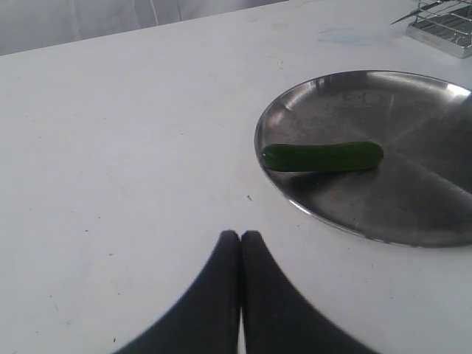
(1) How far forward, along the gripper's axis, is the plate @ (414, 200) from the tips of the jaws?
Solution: 16.5cm
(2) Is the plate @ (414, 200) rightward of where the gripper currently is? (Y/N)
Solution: Y
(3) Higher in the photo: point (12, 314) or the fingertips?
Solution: the fingertips
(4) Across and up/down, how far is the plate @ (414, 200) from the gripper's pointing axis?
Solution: right: 14.3cm / down: 6.2cm
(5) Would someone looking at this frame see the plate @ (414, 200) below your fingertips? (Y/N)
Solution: N
